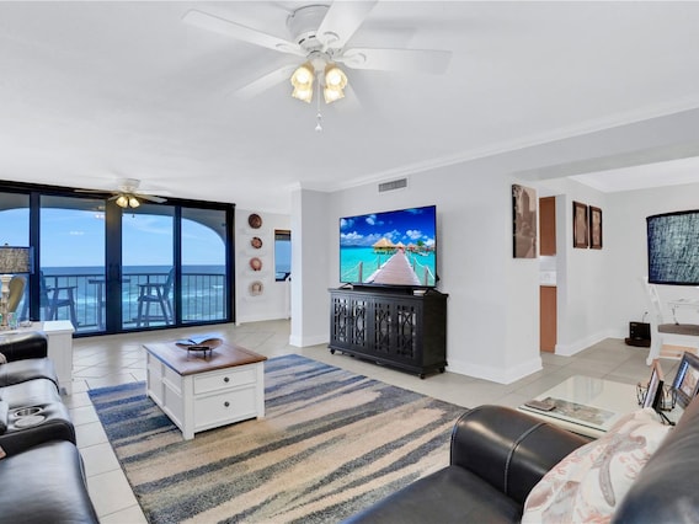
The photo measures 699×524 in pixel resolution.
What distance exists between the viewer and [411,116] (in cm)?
292

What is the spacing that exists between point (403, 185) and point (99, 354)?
433 centimetres

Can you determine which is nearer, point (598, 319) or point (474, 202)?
point (474, 202)

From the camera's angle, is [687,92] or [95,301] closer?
[687,92]

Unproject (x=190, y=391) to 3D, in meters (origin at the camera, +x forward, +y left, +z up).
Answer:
(2.45, 1.05, -0.85)

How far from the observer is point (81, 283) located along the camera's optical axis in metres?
5.86

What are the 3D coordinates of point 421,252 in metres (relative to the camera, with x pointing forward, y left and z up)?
(4.16, -0.77, 0.10)

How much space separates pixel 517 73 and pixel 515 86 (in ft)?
0.60

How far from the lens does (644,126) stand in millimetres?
2887

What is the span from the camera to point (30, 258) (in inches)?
137

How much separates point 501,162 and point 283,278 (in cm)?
535

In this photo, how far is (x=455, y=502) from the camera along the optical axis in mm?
1155

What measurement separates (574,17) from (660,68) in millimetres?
895

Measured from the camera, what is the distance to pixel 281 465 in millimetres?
2160

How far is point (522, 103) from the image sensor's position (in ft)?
8.95

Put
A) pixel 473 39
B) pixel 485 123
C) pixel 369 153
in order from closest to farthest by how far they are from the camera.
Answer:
pixel 473 39, pixel 485 123, pixel 369 153

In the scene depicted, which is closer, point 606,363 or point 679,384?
point 679,384

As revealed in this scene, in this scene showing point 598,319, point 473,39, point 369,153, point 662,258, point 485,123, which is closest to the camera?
point 662,258

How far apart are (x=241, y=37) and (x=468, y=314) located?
333 cm

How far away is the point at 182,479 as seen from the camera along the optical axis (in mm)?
2008

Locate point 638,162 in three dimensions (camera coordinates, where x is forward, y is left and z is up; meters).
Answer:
(3.24, -2.37, 0.82)

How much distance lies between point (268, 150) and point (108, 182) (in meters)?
2.83

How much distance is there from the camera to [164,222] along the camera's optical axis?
643cm
